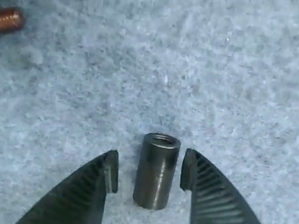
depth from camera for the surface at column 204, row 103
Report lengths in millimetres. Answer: The surface at column 204, row 103 sits about 134 mm away.
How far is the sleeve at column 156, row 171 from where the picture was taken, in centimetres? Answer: 11.6 cm, roughly.
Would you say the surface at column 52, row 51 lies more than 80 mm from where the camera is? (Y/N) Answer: Y
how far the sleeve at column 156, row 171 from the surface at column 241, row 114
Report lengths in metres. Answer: Around 0.054 m.
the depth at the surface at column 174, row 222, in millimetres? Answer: 152 mm from the camera.
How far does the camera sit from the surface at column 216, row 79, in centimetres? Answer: I'd estimate 13.1 cm.
